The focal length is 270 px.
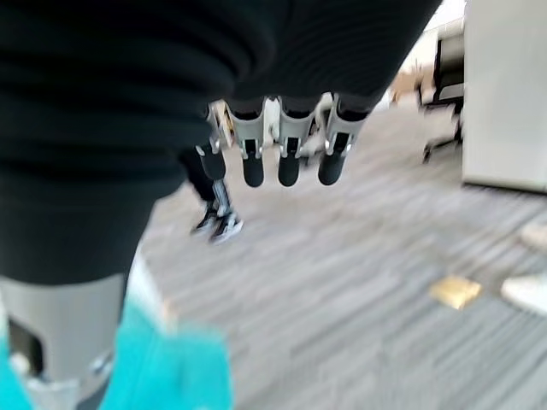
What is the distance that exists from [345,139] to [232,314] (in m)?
1.03

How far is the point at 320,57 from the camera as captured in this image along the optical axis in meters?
0.07

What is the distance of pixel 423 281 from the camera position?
1004 millimetres

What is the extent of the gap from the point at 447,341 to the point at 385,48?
97.1cm

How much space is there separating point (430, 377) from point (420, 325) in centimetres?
17.3

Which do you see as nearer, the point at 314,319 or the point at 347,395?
the point at 347,395

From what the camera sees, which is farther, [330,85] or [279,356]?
[279,356]

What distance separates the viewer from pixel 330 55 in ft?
0.23

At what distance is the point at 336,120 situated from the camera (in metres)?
0.13

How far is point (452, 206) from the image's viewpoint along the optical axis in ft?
4.53

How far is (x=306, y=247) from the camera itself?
135.2 centimetres

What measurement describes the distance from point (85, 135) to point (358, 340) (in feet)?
3.16

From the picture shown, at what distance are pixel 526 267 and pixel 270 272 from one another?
3.118 feet

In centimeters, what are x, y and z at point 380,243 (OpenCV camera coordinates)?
(55.7, 11.6, 125.1)

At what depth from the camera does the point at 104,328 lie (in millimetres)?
72

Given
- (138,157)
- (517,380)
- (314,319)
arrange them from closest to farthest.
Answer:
(138,157) → (517,380) → (314,319)

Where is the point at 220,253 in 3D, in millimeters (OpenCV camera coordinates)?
(-223, 195, 1488)

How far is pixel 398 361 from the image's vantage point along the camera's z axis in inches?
30.30

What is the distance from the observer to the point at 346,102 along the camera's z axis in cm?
10.0

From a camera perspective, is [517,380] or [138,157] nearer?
[138,157]

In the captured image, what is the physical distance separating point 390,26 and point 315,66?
1.9 cm

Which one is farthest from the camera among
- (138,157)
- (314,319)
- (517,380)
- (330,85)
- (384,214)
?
(384,214)

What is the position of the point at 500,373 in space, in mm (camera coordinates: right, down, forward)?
(609, 395, 677)
